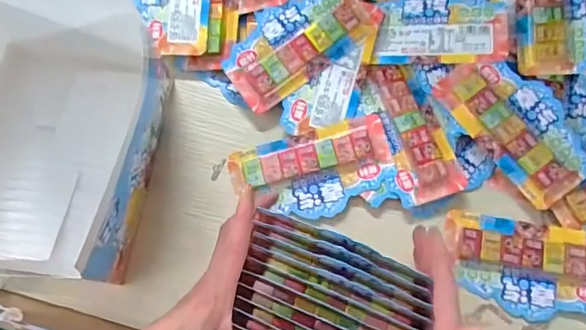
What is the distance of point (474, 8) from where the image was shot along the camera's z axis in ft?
1.432

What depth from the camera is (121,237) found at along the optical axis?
362 millimetres

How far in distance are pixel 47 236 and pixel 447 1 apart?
1.393 feet

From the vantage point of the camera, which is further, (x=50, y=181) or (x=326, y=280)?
(x=50, y=181)

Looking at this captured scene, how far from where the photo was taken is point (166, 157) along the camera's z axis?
43.2cm

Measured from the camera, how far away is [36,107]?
43.0cm

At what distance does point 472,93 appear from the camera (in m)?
0.419

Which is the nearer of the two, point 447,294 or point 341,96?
point 447,294

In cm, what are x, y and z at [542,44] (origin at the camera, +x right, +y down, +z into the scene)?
(22.8, -11.0, 41.8)

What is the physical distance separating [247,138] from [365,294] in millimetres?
186

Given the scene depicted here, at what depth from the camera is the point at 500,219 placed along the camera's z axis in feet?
1.337

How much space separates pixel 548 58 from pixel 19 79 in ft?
1.631

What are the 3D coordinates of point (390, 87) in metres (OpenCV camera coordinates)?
(0.092, -0.073, 0.435)

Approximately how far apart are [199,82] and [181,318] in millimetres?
227

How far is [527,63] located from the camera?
0.427 m

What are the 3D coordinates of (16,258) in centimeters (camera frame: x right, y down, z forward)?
(-22.9, 7.7, 38.5)

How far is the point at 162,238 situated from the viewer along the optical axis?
41.2 centimetres

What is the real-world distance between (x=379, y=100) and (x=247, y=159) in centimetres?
13.7

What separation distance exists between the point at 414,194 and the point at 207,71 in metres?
0.229

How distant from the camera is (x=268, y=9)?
44.1 cm

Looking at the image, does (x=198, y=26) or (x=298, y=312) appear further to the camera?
(x=198, y=26)
